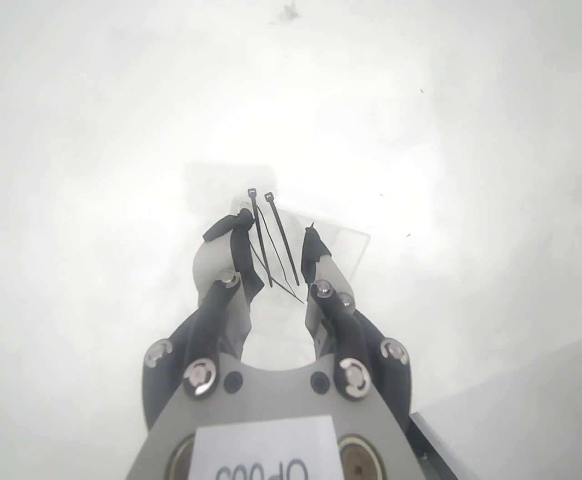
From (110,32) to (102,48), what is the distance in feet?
0.035

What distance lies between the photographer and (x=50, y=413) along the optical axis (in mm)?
199

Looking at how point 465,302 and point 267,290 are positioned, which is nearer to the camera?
point 267,290

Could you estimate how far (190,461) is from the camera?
0.153ft

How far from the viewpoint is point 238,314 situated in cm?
8.8

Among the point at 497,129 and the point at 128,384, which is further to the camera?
the point at 128,384

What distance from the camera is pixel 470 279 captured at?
0.204 meters

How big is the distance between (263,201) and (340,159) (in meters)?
0.070

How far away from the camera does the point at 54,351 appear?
0.181 m

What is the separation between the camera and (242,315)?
9.1cm

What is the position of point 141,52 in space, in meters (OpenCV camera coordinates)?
(-0.089, -0.119, 0.130)

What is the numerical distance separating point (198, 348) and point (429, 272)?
0.709 feet

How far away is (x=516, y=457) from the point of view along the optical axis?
335mm

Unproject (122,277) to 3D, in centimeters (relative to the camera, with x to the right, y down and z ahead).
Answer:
(-13.0, 3.3, 16.9)

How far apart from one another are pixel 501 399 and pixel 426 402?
0.131m

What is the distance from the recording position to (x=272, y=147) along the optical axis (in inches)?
6.00

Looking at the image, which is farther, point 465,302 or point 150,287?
point 465,302
